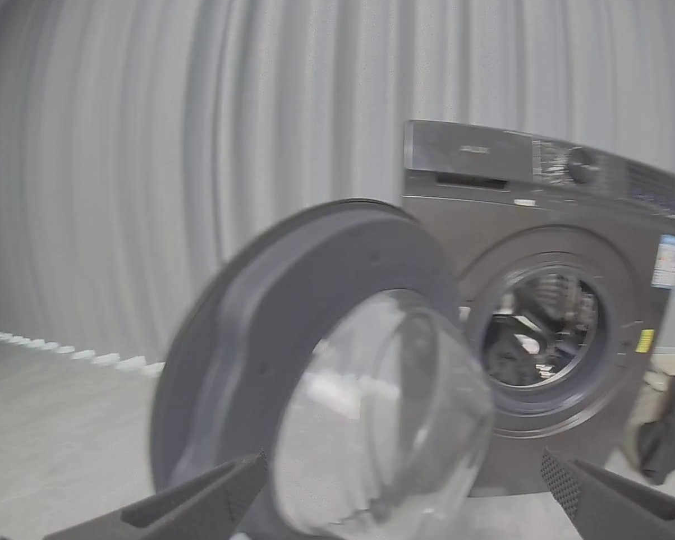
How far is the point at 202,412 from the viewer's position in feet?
0.548

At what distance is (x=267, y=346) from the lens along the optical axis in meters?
0.182

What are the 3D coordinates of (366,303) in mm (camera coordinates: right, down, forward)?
(25, 29, 254)

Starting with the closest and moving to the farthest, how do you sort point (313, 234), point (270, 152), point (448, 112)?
point (313, 234)
point (448, 112)
point (270, 152)

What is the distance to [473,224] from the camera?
17.43 inches

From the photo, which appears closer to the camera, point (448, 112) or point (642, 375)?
point (642, 375)

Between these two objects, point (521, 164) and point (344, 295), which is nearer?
point (344, 295)

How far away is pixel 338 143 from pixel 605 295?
897 mm

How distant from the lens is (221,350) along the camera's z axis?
17.6 cm

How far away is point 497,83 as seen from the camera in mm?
825

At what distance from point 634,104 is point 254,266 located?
4.867 feet

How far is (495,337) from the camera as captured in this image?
2.588ft

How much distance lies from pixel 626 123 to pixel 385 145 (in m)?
1.007

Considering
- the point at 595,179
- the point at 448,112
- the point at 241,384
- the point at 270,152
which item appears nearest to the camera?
the point at 241,384

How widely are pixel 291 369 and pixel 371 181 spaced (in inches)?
34.77

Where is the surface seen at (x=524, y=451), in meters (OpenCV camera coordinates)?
(0.415, 0.411, 0.490)

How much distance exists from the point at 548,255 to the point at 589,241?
3.48 inches

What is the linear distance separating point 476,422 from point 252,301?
299 mm

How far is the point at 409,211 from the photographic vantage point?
46.6 centimetres

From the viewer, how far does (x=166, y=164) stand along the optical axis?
106.0 centimetres

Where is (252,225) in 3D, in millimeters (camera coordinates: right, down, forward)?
(-309, -165, 1072)

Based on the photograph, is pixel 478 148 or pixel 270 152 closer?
pixel 478 148

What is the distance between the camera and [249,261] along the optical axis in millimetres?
192
